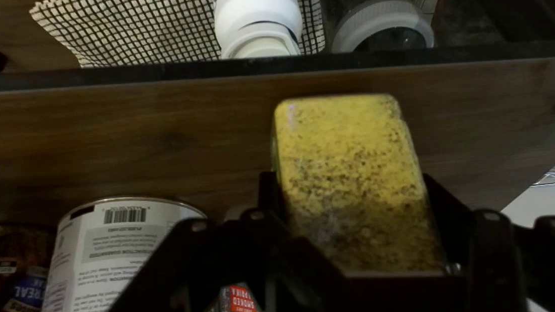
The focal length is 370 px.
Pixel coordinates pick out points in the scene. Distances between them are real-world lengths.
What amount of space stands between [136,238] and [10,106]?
0.093m

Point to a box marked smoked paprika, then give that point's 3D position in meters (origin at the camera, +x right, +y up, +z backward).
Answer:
(239, 308), at (-0.030, -0.122, -0.292)

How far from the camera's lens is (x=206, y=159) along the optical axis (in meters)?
0.207

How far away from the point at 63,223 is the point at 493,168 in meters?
0.293

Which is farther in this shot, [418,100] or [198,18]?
[198,18]

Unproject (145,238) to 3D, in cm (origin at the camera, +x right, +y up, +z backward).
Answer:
(-7.6, -4.7, -21.2)

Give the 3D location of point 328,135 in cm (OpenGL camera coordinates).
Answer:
(2.1, 0.9, -15.3)

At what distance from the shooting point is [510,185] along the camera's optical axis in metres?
0.293

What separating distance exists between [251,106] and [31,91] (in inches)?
3.61

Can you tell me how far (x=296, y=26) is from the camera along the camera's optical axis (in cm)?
30.4

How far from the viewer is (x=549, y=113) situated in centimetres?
21.4

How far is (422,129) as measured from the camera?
0.212 meters

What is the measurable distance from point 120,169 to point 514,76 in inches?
8.33

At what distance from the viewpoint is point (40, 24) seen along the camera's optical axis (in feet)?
1.622

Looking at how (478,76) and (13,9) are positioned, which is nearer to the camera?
(478,76)

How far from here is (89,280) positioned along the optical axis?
197 millimetres

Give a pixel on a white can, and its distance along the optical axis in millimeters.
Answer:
(122, 261), 202 millimeters

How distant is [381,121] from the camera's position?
156mm

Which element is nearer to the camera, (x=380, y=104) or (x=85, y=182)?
(x=380, y=104)
